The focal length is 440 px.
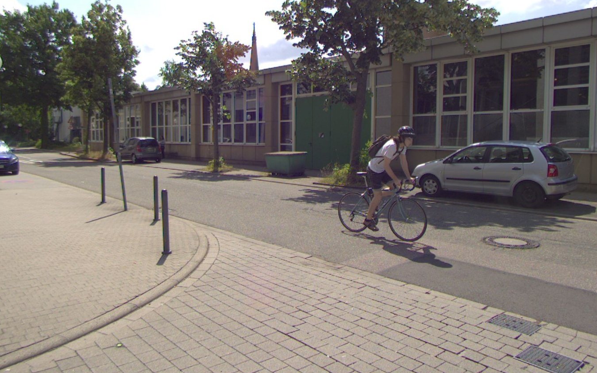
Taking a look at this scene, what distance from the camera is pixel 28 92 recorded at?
2058 inches

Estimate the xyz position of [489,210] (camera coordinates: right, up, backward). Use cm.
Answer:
(412, -48, -990)

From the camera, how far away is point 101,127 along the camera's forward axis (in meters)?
31.3

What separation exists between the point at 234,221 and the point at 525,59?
39.9 feet

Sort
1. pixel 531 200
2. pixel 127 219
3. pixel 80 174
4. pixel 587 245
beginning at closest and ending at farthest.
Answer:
pixel 587 245, pixel 127 219, pixel 531 200, pixel 80 174

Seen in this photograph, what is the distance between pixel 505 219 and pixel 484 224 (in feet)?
2.51

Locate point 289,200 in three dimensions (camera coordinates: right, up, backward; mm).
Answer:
(-245, -322, -10690)

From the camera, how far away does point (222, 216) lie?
886 cm

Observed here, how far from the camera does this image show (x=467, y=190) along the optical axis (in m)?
12.5

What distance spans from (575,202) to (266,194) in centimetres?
729

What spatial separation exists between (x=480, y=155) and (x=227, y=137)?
62.3ft

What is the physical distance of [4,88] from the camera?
49287 mm

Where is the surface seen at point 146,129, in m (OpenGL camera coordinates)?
(-12.09, 4.36, -33.54)

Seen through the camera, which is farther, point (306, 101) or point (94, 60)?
point (94, 60)

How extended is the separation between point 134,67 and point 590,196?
27.4 meters

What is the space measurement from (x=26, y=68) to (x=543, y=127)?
54.1 meters

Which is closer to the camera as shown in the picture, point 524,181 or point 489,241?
point 489,241

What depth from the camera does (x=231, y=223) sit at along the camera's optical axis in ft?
26.7

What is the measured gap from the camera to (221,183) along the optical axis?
14.1 metres

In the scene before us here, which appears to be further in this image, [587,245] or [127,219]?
[127,219]

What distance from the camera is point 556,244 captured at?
671 centimetres

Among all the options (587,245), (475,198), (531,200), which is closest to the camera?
(587,245)

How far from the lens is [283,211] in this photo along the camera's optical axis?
9.27 m
